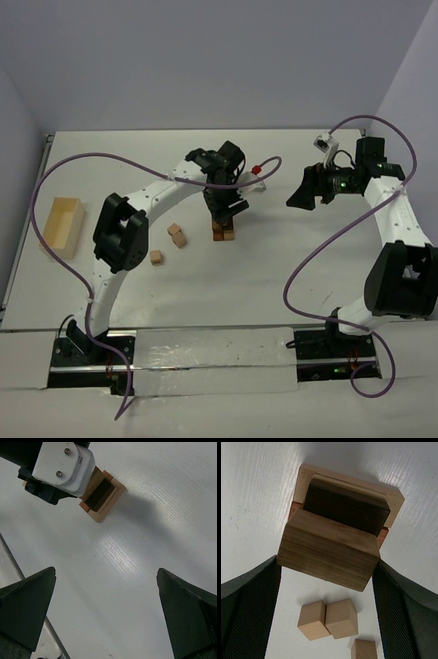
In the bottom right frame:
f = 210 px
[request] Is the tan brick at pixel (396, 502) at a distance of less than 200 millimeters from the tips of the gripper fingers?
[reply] yes
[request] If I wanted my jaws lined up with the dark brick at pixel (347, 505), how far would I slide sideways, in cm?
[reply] right by 1.4 centimeters
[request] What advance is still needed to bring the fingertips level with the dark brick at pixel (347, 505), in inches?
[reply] 1.1 inches
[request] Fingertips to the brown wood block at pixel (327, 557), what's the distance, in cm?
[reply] 1.9 centimeters
